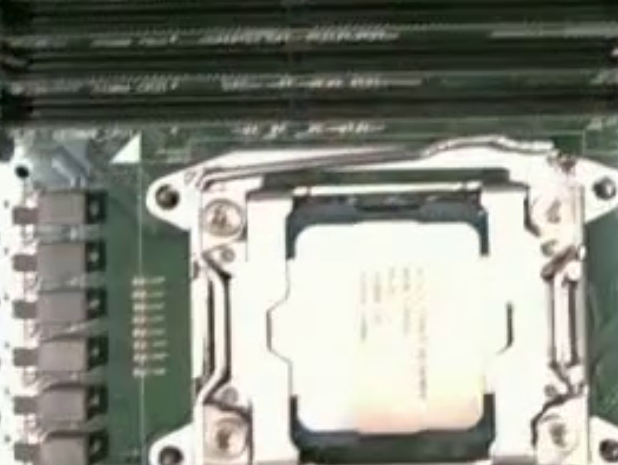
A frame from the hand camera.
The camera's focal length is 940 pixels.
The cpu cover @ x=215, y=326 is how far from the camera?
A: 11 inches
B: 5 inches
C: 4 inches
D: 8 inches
D
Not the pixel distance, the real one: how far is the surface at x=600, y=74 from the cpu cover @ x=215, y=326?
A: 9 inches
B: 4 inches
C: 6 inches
B
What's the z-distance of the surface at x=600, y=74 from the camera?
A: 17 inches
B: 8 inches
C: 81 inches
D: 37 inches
B
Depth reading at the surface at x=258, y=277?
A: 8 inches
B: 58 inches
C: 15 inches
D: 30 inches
A
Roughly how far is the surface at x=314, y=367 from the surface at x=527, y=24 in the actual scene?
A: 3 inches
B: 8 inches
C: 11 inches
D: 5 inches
A
